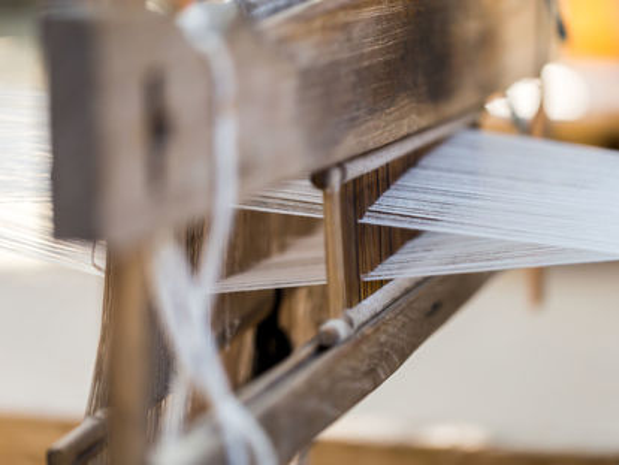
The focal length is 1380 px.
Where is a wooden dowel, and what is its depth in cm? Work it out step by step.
Pixel: (392, 151)
Opposite edges: (314, 184), (477, 115)
Span in the image = √((477 − 314)² + (184 − 115)²) = 177 px
Physical span ≈ 20.0 cm
Distance from the camera = focal length × physical span / span in the image = 1380 × 20.0 / 177 = 155.9 cm
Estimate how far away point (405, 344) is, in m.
1.551
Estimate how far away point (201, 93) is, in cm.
111.7
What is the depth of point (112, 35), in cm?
105.4
